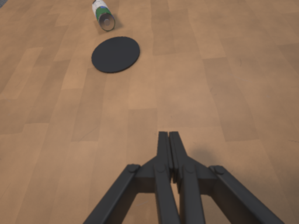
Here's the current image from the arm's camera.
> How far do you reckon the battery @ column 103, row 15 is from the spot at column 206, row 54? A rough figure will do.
21 cm
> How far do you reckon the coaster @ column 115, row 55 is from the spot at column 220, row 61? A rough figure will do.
18 cm
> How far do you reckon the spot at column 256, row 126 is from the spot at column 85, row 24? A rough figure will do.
38 cm
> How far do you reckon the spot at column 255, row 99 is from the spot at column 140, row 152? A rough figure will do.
16 cm
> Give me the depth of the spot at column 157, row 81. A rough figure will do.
18 cm
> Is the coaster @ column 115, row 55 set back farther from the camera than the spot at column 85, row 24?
no
